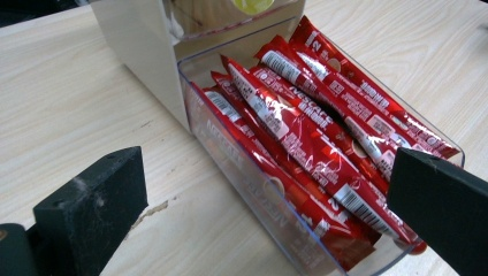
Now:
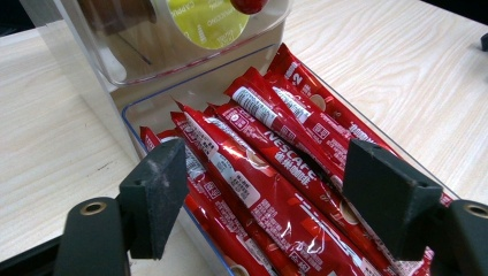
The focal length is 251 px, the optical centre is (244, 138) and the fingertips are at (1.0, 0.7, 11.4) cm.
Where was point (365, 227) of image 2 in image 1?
[372, 158]
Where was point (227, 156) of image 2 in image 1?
[263, 99]
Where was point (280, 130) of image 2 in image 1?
[303, 84]
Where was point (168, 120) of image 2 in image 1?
[207, 78]
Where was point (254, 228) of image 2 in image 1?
[282, 157]
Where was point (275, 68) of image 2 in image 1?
[297, 38]
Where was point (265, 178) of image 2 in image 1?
[292, 117]
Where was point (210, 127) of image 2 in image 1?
[248, 76]
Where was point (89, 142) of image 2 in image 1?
[132, 104]
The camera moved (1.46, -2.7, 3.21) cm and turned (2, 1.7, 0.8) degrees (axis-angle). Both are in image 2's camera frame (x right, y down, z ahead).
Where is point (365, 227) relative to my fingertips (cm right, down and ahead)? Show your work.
Same point in image 1: (372, 158)
Lens distortion: small
With the camera's turn undone = (372, 158) rotated by (-2, -1.7, -0.8) degrees = (363, 165)
Shift in y = 165 − 227 = -62 px
Pixels from centre = 165 − 138 = 27 px
Depth = (focal length × move down − pixels from centre × move ahead) ÷ shift = (251 × (-2.7) − 27 × 3.21) ÷ (-62) = (-677.7 − 86.67) ÷ (-62) = -764.37 ÷ (-62) = 12.3 cm
Right of the camera = (x − centre x) × depth ÷ focal length = (365 − 244) × 12.3 ÷ 251 = 5.9 cm
Down from the camera = (y − centre y) × depth ÷ focal length = (227 − 138) × 12.3 ÷ 251 = 4.4 cm
Offset = (right, down, depth) − fingertips = (5.9, 4.4, 12.3) − (1.0, 0.7, 11.4) = (4.9, 3.7, 0.9) cm
Between the fingers? no
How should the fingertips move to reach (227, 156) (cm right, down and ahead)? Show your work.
Same point in image 1: (263, 99)
Lens distortion: small
With the camera's turn undone = (263, 99) rotated by (-2, -1.7, -0.8) degrees = (255, 108)
Shift in y = 108 − 156 = -48 px
Pixels from centre = 108 − 138 = -30 px
Depth = (focal length × move down − pixels from centre × move ahead) ÷ shift = (251 × (-2.7) − (-30) × 3.21) ÷ (-48) = (-677.7 − (-96.3)) ÷ (-48) = -581.4 ÷ (-48) = 12.1 cm
Right of the camera = (x − centre x) × depth ÷ focal length = (227 − 244) × 12.1 ÷ 251 = -0.8 cm
Down from the camera = (y − centre y) × depth ÷ focal length = (156 − 138) × 12.1 ÷ 251 = 0.9 cm
Offset = (right, down, depth) − fingertips = (-0.8, 0.9, 12.1) − (1.0, 0.7, 11.4) = (-1.8, 0.2, 0.7) cm
Between the fingers? maybe
